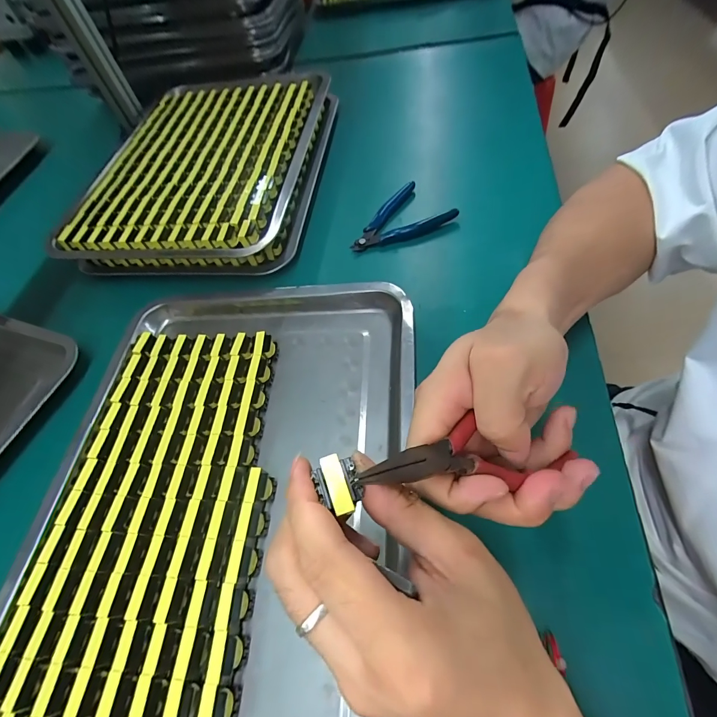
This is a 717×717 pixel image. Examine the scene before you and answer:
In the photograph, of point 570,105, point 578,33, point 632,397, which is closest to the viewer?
point 632,397

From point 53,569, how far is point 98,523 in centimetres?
3.6

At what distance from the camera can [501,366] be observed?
16.3 centimetres

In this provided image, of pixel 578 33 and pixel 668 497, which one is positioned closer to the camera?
pixel 668 497

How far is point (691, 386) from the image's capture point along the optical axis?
294mm

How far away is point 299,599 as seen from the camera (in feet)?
0.422

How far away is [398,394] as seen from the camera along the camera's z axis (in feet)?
0.954

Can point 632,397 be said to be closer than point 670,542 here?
No

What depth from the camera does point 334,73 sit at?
0.635 meters

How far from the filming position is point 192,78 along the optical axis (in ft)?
2.096

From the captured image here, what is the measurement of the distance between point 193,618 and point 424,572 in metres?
0.170

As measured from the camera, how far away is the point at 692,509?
296 millimetres

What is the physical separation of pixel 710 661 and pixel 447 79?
0.832 meters

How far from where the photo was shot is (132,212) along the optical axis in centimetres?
41.3

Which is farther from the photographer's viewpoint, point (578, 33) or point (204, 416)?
point (578, 33)

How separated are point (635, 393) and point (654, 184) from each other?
0.281 metres

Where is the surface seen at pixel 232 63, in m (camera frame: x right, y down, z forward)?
(-0.211, -0.493, 0.592)

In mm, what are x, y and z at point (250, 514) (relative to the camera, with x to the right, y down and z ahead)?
(-77, 111, 251)

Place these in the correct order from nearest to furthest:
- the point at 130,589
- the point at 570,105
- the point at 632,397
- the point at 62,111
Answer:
the point at 130,589
the point at 632,397
the point at 62,111
the point at 570,105

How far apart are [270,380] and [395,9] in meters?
0.834

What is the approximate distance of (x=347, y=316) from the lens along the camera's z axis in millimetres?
347

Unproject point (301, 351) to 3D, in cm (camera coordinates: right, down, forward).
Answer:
(-5.4, -0.7, 34.0)

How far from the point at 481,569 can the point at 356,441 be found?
6.29 inches
